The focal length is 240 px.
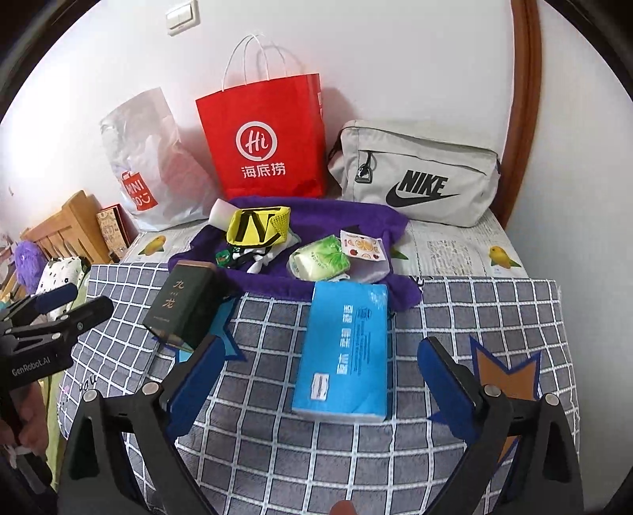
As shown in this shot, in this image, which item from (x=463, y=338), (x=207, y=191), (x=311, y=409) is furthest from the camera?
(x=207, y=191)

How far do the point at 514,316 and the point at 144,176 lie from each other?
2.331 feet

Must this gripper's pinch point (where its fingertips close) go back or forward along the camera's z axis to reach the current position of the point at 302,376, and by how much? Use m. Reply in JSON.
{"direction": "forward", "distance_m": 0.088}

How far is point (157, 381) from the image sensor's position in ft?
0.854

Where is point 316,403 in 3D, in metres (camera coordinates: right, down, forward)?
(-0.005, 0.121, 0.198)

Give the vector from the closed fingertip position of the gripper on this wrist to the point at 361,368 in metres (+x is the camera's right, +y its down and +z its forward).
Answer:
(0.037, 0.057, 0.086)

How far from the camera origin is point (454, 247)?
0.395m

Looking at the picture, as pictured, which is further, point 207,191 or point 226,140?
point 207,191

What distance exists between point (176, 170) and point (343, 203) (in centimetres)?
35.6

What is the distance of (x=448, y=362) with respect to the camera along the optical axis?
82 millimetres

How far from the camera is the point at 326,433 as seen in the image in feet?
0.720

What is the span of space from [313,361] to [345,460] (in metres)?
0.118

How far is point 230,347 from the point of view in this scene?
0.301 meters

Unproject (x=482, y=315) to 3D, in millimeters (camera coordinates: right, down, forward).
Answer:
(233, 67, 293)

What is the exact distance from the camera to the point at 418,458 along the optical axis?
0.179m

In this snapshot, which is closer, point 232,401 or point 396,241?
point 232,401

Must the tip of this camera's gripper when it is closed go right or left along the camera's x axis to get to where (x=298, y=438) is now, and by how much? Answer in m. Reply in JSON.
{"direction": "left", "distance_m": 0.026}

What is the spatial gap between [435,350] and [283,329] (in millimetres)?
250

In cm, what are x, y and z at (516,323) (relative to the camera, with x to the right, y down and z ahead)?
(29.4, 8.1, 27.5)

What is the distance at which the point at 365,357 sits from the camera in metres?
0.223

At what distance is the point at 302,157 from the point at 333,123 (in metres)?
0.148

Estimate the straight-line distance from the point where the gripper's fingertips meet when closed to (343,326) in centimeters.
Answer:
12.4

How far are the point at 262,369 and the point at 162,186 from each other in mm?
406

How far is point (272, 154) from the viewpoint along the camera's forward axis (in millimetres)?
430

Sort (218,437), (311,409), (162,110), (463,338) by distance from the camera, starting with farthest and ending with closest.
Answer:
1. (162,110)
2. (463,338)
3. (218,437)
4. (311,409)

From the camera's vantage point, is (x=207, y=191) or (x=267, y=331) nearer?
(x=267, y=331)

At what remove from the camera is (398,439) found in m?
0.203
